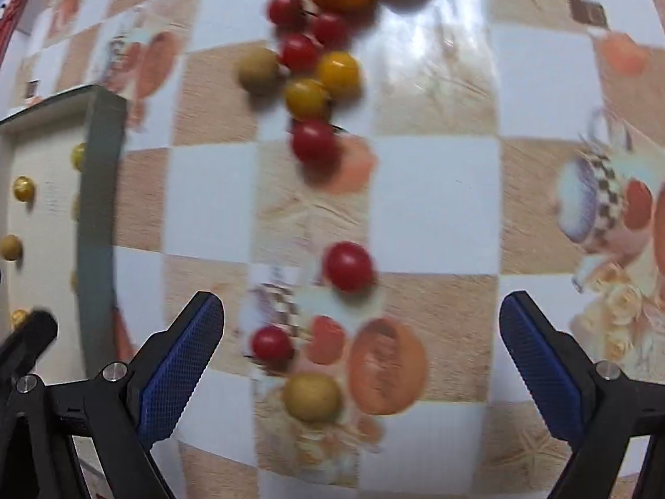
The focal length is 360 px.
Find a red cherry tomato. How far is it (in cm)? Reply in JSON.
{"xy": [347, 263], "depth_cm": 15.4}
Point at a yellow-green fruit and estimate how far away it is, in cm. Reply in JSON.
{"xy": [312, 397], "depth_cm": 14.7}
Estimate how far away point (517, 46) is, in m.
0.167
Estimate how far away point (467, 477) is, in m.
0.146
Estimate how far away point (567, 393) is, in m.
0.061
